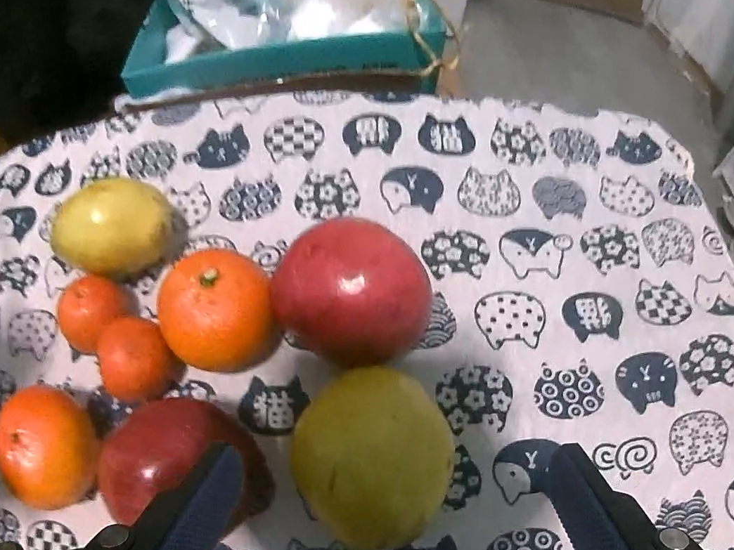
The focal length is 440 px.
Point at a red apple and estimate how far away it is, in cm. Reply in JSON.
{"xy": [350, 290], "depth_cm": 17.4}
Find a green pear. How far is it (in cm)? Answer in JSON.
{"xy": [373, 442], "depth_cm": 15.3}
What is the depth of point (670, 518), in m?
0.189
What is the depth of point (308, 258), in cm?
17.8
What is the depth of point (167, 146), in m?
0.256
